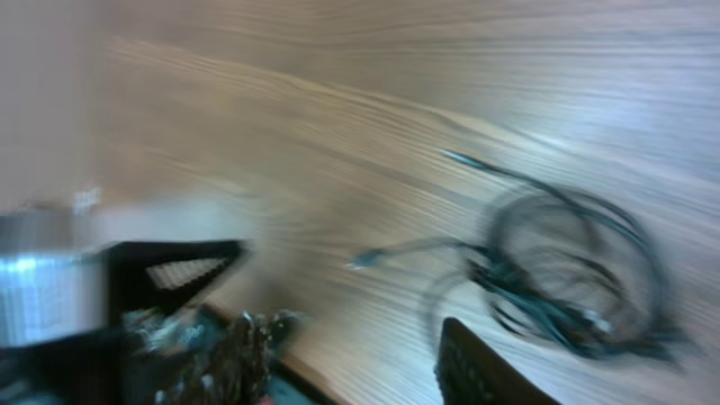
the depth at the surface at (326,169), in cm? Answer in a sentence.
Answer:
The distance from the camera to the surface at (326,169) is 43.4 centimetres.
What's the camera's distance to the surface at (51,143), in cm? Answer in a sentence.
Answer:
The camera sees the surface at (51,143) at a depth of 68.4 centimetres.
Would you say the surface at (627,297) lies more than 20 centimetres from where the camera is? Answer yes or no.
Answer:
yes
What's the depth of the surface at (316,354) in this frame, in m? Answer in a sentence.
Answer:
The depth of the surface at (316,354) is 0.463 metres.
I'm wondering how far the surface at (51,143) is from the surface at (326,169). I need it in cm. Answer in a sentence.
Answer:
The actual distance between the surface at (326,169) and the surface at (51,143) is close to 60.3 centimetres.
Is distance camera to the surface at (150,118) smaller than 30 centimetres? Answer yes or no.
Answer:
no
